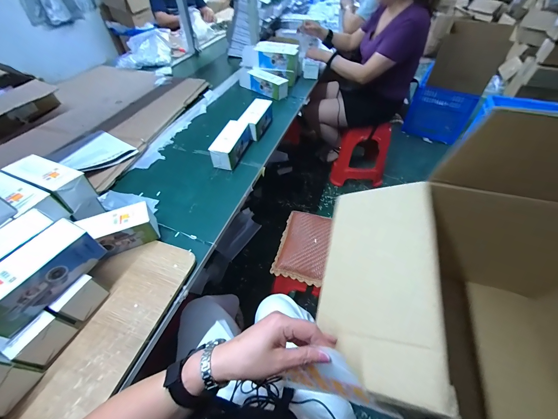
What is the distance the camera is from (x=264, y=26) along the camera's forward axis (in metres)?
1.380

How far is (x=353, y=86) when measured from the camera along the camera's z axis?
1357 mm

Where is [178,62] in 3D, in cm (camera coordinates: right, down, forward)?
(-62.3, -90.9, 148.3)

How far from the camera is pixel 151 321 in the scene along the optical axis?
1.521 feet

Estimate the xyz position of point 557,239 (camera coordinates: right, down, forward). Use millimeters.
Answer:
(679, 73, 582)

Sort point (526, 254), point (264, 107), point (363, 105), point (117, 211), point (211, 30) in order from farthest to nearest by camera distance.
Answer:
point (211, 30), point (363, 105), point (264, 107), point (526, 254), point (117, 211)

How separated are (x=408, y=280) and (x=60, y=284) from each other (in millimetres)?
585

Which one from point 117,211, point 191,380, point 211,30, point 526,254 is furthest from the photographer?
point 211,30

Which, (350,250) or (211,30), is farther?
(211,30)

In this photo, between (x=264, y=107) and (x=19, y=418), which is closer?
(x=19, y=418)

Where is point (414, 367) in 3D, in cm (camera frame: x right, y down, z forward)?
(17.3, 20.1, 30.4)

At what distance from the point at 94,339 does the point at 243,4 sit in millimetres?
1688

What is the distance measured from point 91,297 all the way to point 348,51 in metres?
1.694

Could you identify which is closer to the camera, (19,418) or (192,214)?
(19,418)

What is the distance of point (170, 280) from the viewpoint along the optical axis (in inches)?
20.46

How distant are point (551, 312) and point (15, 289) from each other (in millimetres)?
1077

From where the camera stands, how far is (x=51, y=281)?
40.2cm

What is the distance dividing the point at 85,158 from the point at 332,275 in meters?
0.840

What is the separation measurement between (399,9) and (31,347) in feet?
5.421

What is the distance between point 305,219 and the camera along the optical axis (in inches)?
38.38

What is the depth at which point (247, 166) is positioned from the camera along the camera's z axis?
785 mm

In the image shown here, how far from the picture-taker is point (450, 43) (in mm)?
1822

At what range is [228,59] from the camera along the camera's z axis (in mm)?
1577
